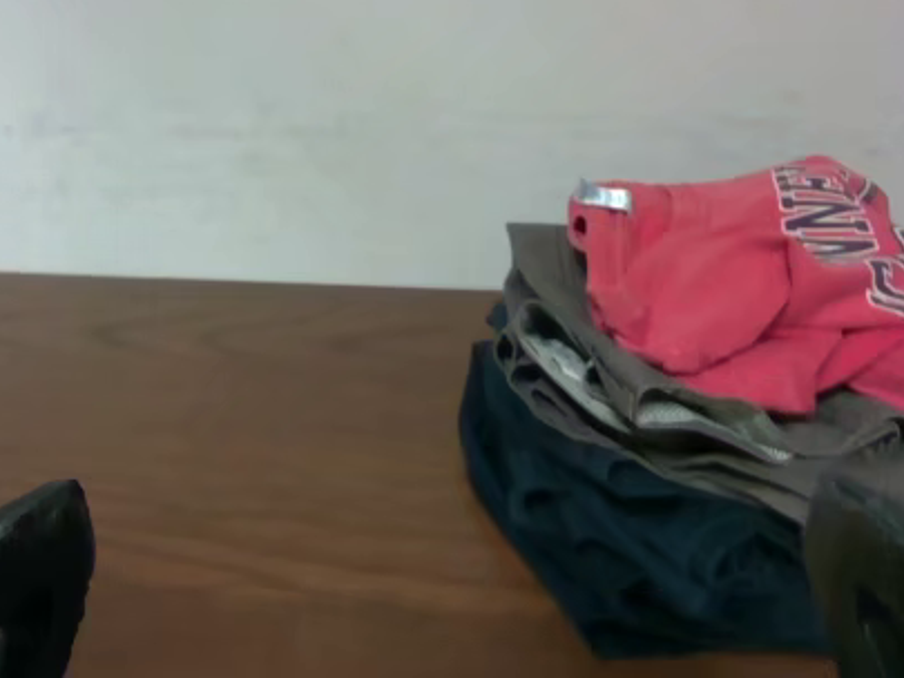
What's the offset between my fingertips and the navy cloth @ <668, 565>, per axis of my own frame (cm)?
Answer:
9.5 centimetres right, 16.8 centimetres down, 15.5 centimetres forward
